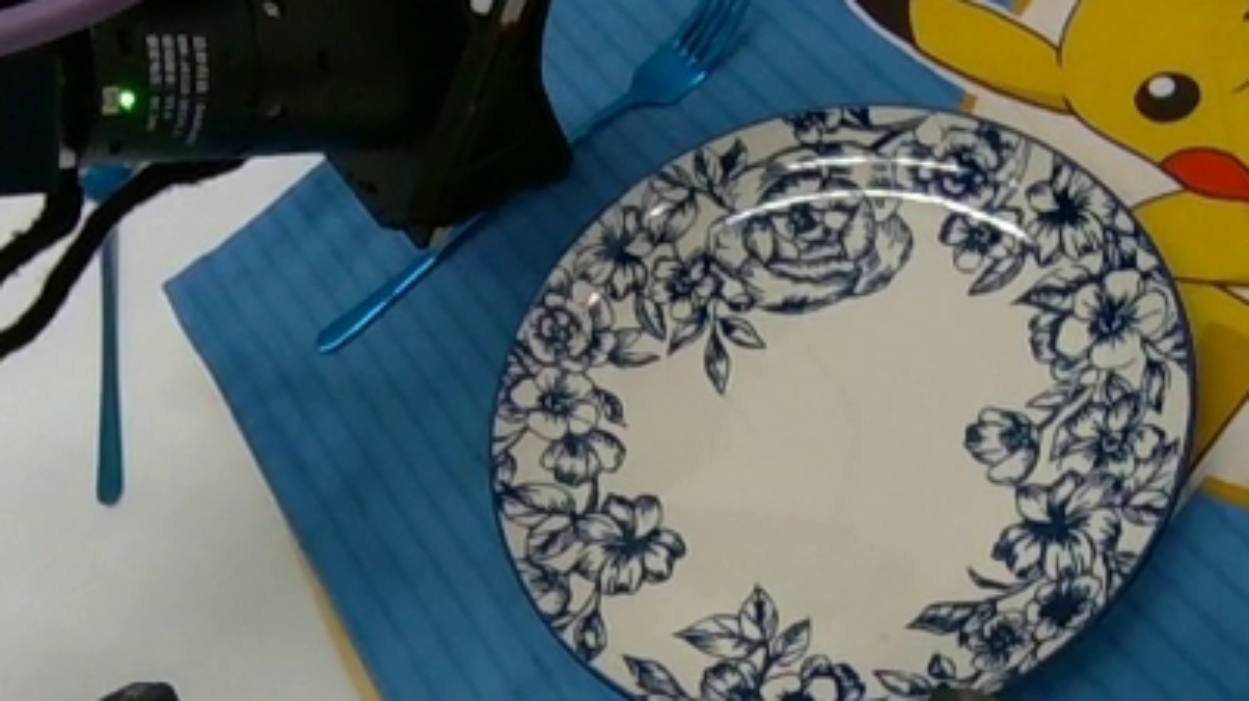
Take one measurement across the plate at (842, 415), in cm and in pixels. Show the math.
Physical size ≈ 21.3 cm
Edge pixels: (515, 560), (1171, 279)
Size in the image = √((1171 - 515)² + (560 - 279)²) = 714 px
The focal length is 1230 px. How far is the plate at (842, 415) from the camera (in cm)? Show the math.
Depth = focal length × physical size / size in the image = 1230 × 21.3 / 714 = 36.7 cm
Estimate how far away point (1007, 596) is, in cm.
35.0
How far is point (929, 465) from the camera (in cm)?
37.5
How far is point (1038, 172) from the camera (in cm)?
37.9
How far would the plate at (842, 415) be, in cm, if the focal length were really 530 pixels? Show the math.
Depth = focal length × physical size / size in the image = 530 × 21.3 / 714 = 15.8 cm
